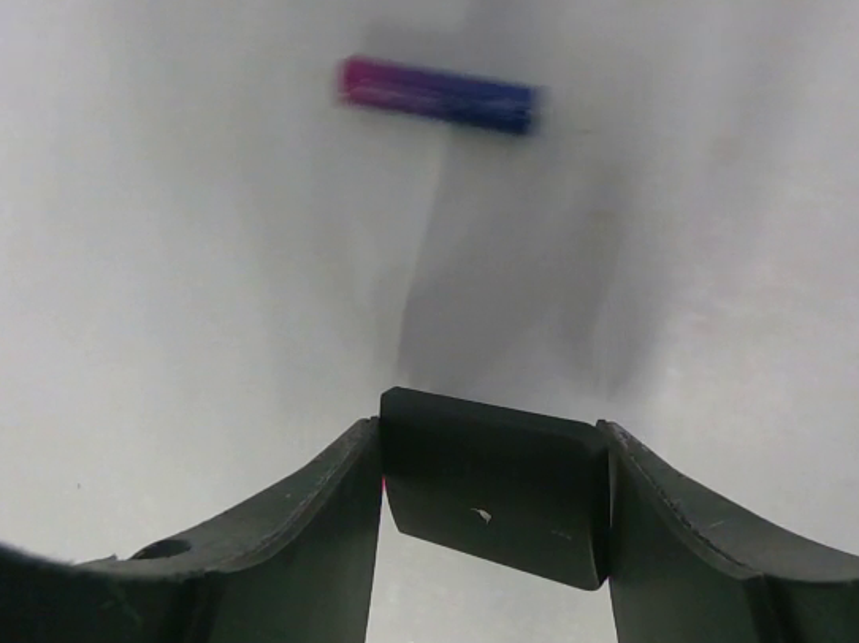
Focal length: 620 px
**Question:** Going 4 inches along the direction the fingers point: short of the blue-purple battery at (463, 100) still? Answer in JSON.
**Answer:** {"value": false}

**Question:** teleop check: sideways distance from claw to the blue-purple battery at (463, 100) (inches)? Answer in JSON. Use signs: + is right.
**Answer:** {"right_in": -0.2}

